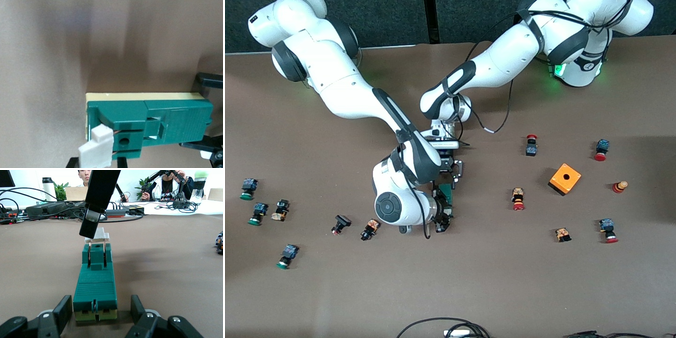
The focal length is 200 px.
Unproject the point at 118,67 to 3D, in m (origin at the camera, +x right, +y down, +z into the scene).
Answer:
(0.006, -0.014, 0.184)

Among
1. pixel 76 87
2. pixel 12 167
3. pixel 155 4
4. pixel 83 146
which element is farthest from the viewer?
pixel 12 167

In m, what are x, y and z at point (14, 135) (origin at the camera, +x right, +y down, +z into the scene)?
(-0.096, 0.051, 0.199)

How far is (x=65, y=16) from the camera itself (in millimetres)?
160

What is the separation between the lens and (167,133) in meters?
0.18

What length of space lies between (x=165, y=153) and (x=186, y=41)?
140mm

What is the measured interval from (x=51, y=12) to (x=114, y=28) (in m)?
0.05

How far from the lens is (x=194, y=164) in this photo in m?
0.26

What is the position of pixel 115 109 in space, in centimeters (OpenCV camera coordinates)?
(0.3, 2.1, 16.4)

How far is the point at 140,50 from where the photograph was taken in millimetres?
181

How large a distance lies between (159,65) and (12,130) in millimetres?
156

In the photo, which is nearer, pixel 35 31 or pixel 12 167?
pixel 35 31

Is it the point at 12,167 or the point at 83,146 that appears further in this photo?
the point at 12,167

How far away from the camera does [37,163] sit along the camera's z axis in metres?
0.22

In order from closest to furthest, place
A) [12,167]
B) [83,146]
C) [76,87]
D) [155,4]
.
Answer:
[83,146], [155,4], [76,87], [12,167]

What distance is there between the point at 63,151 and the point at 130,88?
0.10 m

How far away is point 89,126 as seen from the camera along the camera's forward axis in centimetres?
17.0

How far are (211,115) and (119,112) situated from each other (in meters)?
0.13

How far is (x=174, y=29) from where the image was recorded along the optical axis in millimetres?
176

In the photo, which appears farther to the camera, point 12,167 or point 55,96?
point 12,167

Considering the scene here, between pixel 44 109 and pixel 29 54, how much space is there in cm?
5.4

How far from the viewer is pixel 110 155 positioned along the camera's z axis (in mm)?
154

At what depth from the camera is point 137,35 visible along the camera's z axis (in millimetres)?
174
